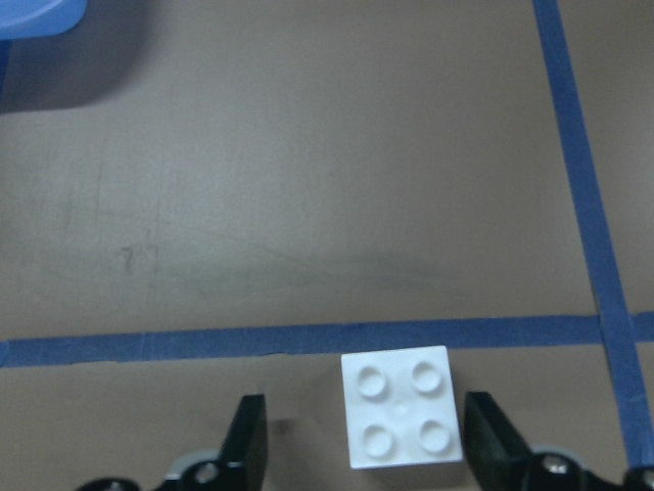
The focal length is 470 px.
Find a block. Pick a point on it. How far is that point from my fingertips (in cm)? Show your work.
Where the fingertips would meet: at (365, 420), depth ≈ 16.0 cm
Block: at (401, 409), depth ≈ 13.8 cm
Forward = object depth - fingertip depth = 13.8 - 16.0 = -2.2 cm
Right of the fingertips ≈ 0.9 cm
Down from the fingertips ≈ -1.1 cm
Straight-line distance = sqrt(forward^2 + right^2 + down^2) = sqrt((-2.2)^2 + 0.9^2 + (-1.1)^2) = 2.6 cm
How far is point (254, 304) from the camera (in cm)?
17.0
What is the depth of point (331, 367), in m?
0.162
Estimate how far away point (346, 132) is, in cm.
18.8
